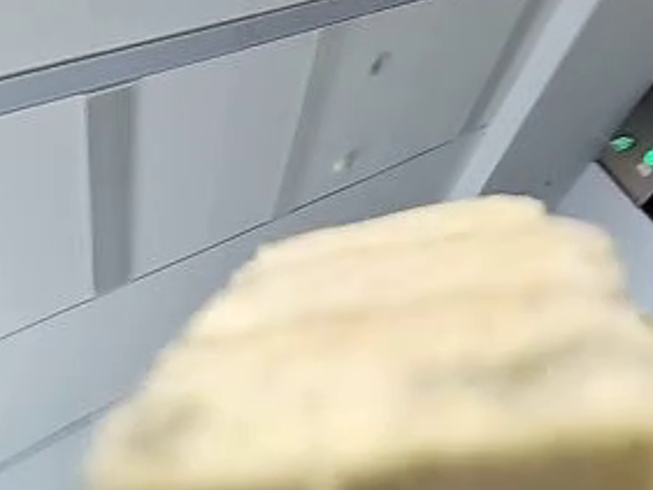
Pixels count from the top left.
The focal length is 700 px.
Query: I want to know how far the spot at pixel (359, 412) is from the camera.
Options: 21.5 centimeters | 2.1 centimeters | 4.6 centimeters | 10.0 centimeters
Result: 4.6 centimeters
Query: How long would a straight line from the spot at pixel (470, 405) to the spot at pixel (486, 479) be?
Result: 0.5 centimeters
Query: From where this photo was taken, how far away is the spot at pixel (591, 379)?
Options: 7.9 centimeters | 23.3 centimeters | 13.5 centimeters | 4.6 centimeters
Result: 4.6 centimeters
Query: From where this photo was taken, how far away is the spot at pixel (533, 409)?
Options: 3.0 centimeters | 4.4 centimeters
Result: 4.4 centimeters
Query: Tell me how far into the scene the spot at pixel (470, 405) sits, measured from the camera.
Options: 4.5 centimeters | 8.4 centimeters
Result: 4.5 centimeters
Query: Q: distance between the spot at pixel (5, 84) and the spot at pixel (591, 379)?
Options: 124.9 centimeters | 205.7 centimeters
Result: 205.7 centimeters
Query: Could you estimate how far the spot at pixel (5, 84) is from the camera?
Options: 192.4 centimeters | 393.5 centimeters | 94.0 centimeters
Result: 192.4 centimeters
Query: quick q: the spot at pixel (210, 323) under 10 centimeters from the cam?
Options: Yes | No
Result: Yes
